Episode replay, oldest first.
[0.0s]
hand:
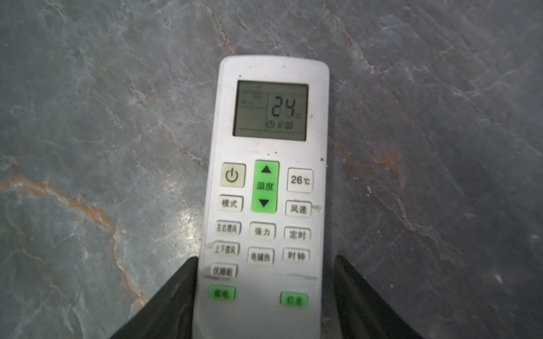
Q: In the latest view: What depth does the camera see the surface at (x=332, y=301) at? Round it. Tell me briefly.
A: 8cm.
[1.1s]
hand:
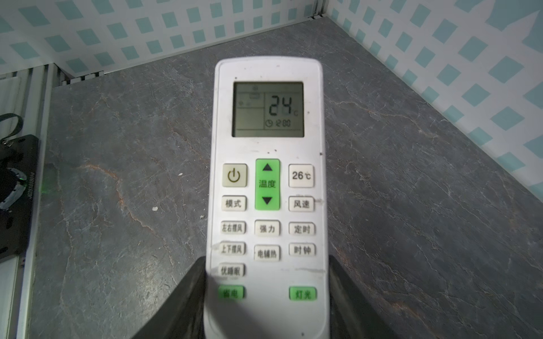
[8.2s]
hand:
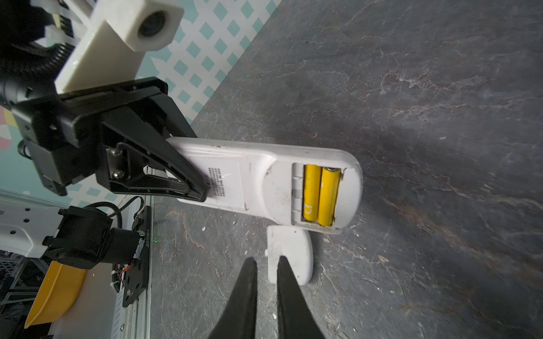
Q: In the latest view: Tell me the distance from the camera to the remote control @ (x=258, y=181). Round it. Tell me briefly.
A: It's about 13cm away.
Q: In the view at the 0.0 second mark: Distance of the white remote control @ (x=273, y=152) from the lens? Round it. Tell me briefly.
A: Around 9cm.
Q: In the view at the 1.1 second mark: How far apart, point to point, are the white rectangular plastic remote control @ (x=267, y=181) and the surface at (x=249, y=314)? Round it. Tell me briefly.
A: About 5cm, straight-line.
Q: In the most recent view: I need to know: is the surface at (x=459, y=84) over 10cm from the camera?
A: Yes
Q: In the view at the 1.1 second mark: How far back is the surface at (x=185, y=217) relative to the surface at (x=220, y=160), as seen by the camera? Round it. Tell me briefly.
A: Looks like 19cm.
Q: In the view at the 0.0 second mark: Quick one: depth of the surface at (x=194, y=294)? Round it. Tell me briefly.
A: The surface at (x=194, y=294) sits about 7cm away.
